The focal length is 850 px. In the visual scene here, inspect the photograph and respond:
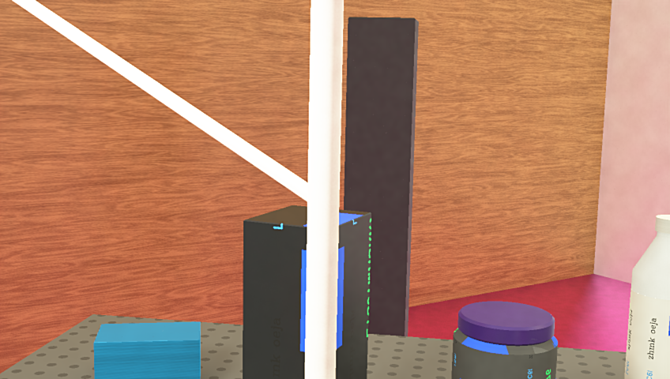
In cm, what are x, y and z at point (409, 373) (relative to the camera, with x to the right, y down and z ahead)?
(7.7, 19.0, 86.9)

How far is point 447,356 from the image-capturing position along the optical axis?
924mm

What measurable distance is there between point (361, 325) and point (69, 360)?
1.263ft

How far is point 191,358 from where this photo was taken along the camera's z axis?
2.609 ft

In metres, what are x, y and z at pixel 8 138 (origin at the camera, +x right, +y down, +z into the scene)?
(-1.068, -0.167, 2.763)

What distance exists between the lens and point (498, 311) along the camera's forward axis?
685 mm

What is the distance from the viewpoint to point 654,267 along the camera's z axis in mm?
783

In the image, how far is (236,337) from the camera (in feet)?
3.191

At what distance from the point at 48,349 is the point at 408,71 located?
1.621m

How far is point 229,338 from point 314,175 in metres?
0.729

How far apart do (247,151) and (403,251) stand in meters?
2.176

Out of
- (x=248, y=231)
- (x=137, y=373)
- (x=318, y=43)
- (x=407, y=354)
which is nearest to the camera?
(x=318, y=43)

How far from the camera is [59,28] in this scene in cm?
33.3

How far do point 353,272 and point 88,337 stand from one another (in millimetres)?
454

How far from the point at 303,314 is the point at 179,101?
32.4cm

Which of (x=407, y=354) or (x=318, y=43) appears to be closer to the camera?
(x=318, y=43)

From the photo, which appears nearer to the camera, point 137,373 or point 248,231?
point 248,231

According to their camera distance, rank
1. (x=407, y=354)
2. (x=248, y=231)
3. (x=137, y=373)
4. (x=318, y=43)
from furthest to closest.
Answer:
(x=407, y=354) → (x=137, y=373) → (x=248, y=231) → (x=318, y=43)

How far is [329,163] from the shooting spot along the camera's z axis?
26.9 cm

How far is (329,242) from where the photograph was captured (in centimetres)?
27.3

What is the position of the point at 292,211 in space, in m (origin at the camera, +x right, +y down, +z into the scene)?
(-0.033, 0.017, 0.654)

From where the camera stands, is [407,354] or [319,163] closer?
[319,163]

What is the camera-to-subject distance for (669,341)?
77.9cm
